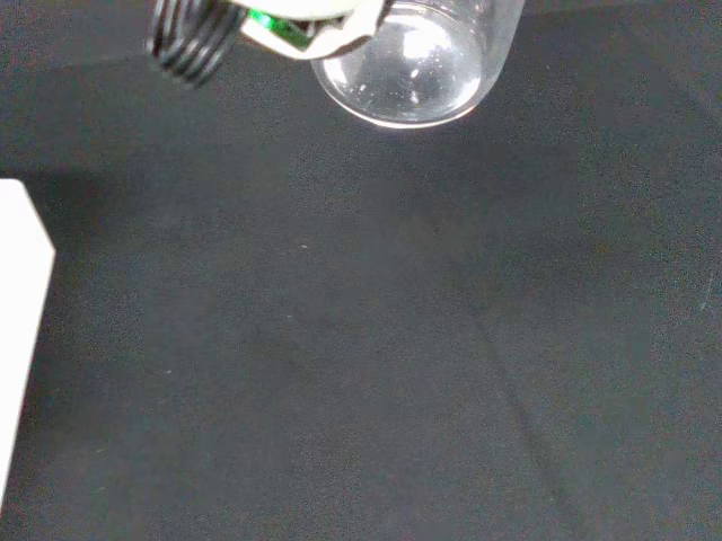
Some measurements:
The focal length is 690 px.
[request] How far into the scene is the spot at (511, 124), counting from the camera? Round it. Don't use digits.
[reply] Forty-two centimetres
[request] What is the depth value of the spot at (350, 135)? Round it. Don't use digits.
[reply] Forty centimetres
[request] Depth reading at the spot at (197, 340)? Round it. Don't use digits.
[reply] Thirty-one centimetres
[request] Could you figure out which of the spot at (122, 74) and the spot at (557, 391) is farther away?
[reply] The spot at (122, 74)
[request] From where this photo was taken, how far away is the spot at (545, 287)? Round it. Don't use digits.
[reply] Thirty-five centimetres
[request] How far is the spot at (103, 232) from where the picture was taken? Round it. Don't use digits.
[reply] Thirty-four centimetres
